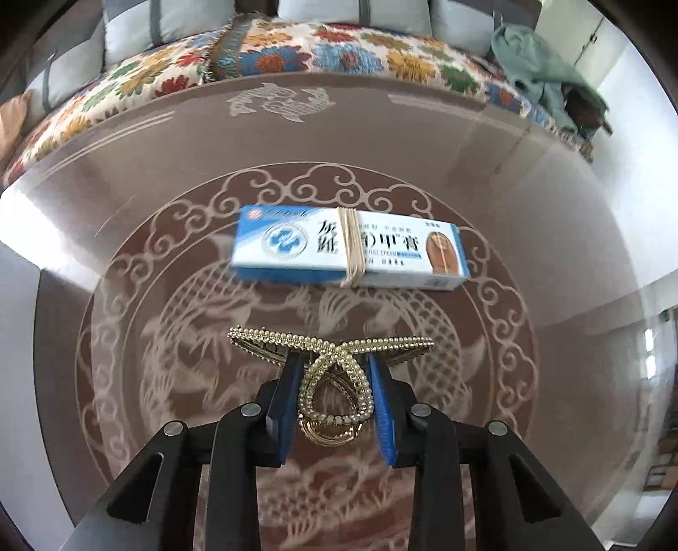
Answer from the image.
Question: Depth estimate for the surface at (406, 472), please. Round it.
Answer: 5 in.

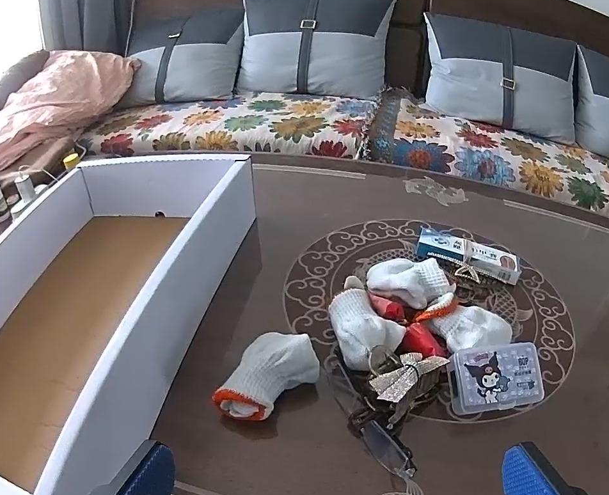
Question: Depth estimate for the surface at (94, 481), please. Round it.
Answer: 9 in.

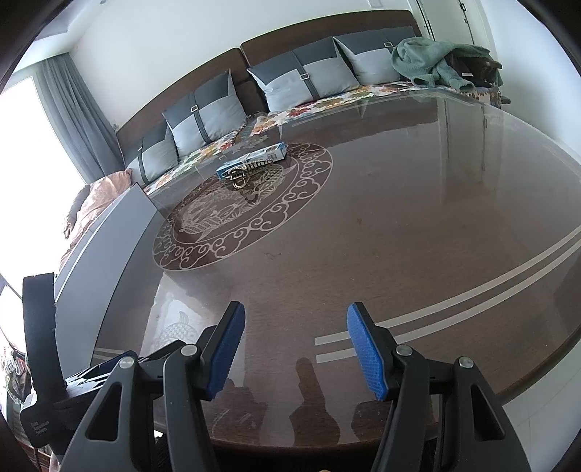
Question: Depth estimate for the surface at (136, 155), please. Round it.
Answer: 51 in.

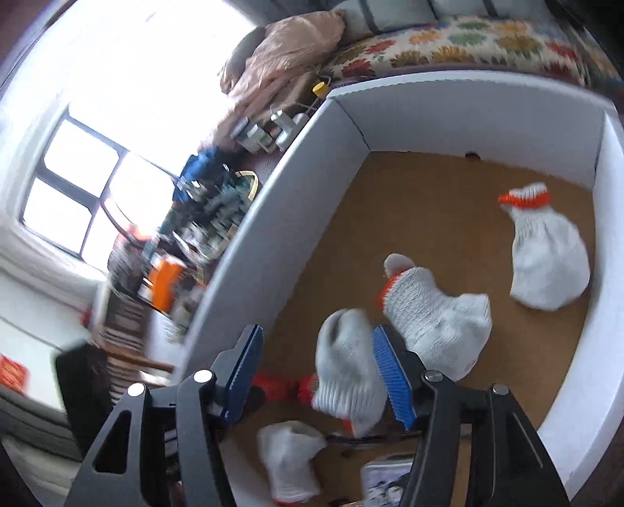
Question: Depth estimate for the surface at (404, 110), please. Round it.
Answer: 8 in.

